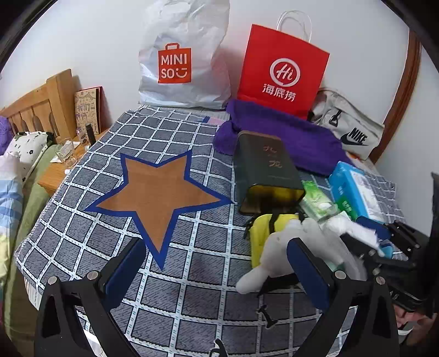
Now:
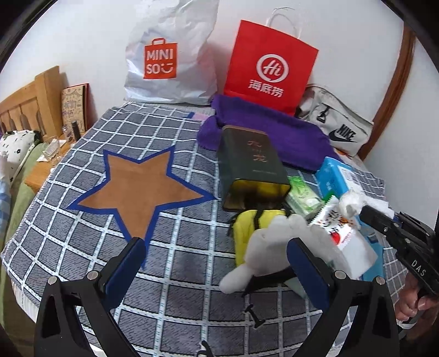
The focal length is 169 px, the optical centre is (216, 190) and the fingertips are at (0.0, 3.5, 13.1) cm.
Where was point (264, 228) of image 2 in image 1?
[279, 232]
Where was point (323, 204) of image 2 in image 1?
[335, 208]
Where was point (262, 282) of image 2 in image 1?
[276, 284]
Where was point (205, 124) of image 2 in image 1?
[220, 129]
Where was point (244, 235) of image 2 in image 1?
[260, 238]
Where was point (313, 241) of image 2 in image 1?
[322, 243]
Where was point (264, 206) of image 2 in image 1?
[279, 210]
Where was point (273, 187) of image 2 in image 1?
[288, 192]
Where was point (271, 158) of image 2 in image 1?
[286, 163]
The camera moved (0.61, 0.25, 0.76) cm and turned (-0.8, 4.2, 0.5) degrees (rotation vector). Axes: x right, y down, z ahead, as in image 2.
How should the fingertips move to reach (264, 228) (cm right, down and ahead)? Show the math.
Match in image 1: (279, 232)
Lens distortion: small
With the camera's turn undone = (279, 232) rotated by (0.8, -4.2, -0.5) degrees = (265, 228)
Shift in x = 265 - 264 = 1 px, too small to triangulate
Estimated depth ≈ 15.4 cm
Right of the camera ≈ 4.5 cm
Down from the camera ≈ 3.6 cm
From the fingertips = (right, down, depth) - fingertips = (4.5, 3.6, 15.4) - (0.0, 3.5, 13.1) = (4.5, 0.1, 2.3) cm
Between the fingers? no
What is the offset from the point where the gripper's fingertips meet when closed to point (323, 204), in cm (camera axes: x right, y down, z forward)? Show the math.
Match in image 1: (335, 208)
Lens distortion: too large to triangulate
Estimated depth ≈ 22.8 cm
Right of the camera ≈ 16.7 cm
Down from the camera ≈ 2.1 cm
From the fingertips = (right, down, depth) - fingertips = (16.7, 2.1, 22.8) - (0.0, 3.5, 13.1) = (16.7, -1.4, 9.7) cm
Between the fingers? no
